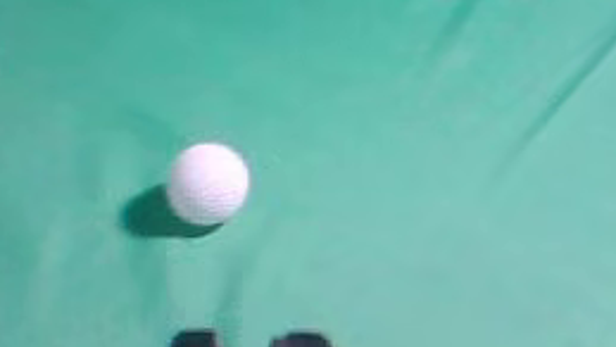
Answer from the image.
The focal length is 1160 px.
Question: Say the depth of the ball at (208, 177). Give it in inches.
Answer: Approx. 22.2 inches

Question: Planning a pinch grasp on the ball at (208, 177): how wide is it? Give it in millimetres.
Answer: Approx. 40 millimetres

